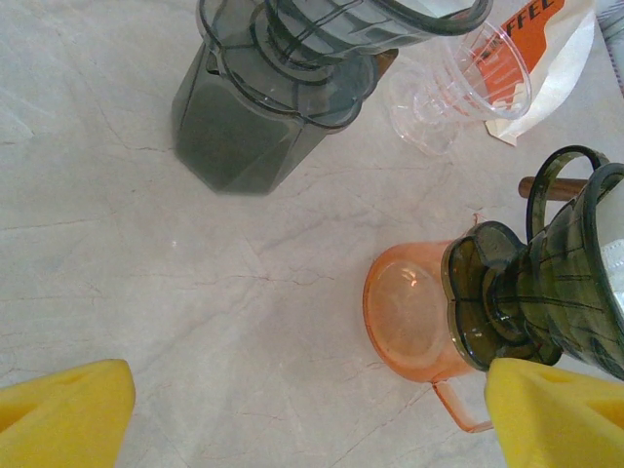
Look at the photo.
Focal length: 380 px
Which would a tape measure from the camera show a bigger reading for, the orange cup @ [414, 312] or the dark dripper @ [545, 283]?
The orange cup
If you average the pixel positions of the grey carafe @ [250, 118] and the orange cup @ [414, 312], is the result to the right or left of the grey carafe @ [250, 118]?
Right
If this camera image were flipped horizontally twice, which side of the orange cup @ [414, 312] would the grey carafe @ [250, 118] be on: left or right?
Left
Which of the dark dripper @ [545, 283] or the grey carafe @ [250, 118] leaves more empty space between itself and the bottom of the image?
The grey carafe
If a sensor reports each object's distance from the lens in meters, which reading would be lower, the orange cup @ [414, 312] or the grey carafe @ [250, 118]?
The grey carafe
